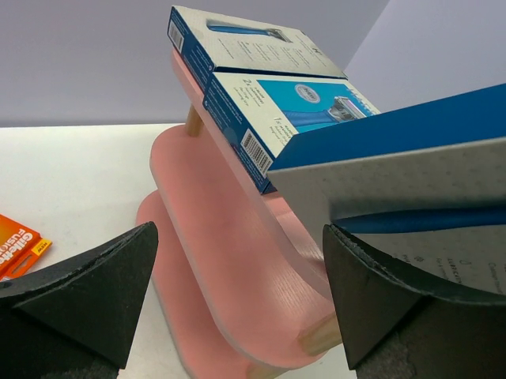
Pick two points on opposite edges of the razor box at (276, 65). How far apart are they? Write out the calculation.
Real size ≈ 19.4 cm
Opposite edges: (174, 45), (341, 78)
Apparent size = √((341 - 174)² + (78 - 45)²) = 170 px
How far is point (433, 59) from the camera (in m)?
0.764
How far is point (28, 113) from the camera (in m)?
0.617
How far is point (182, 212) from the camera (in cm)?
40.8
